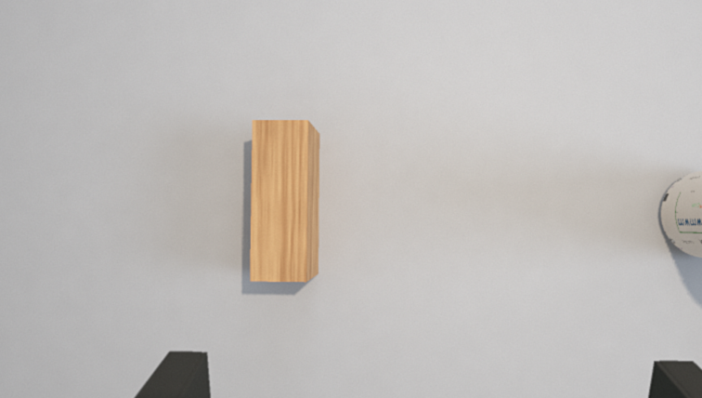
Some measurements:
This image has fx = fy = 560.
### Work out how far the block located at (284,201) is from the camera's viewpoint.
0.317 m.

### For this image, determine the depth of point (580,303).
0.351 m.

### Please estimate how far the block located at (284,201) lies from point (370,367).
0.124 m.

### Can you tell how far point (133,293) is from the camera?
0.372 m.

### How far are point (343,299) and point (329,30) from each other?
0.175 m.

